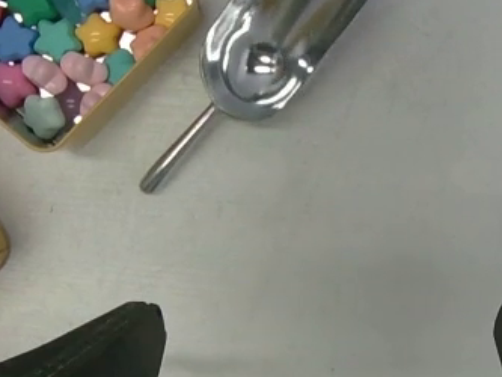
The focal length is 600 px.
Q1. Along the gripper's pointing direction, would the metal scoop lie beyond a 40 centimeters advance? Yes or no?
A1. no

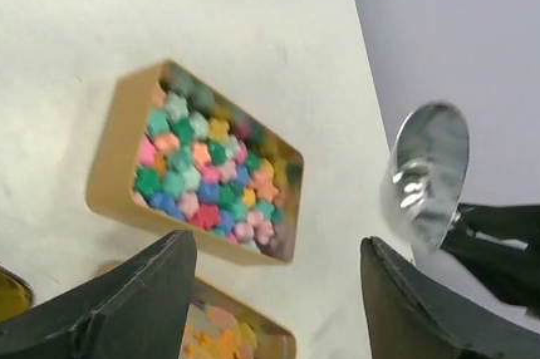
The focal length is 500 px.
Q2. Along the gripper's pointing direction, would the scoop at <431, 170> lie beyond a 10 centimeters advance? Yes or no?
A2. no

